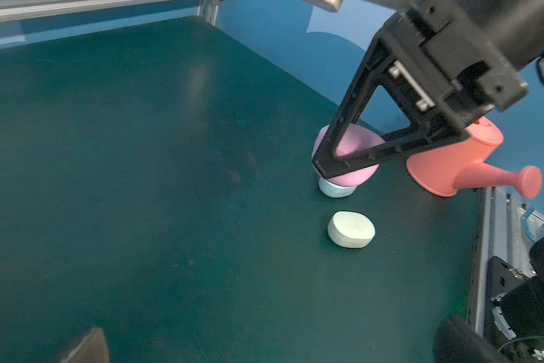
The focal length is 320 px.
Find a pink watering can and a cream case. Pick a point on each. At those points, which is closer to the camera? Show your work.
Pink watering can: at (459, 169), depth: about 50.5 cm
Cream case: at (351, 230), depth: about 40.0 cm
Depths: 40.0 < 50.5
Answer: cream case
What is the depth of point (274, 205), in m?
0.423
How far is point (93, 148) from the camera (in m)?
0.394
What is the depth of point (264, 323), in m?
0.314
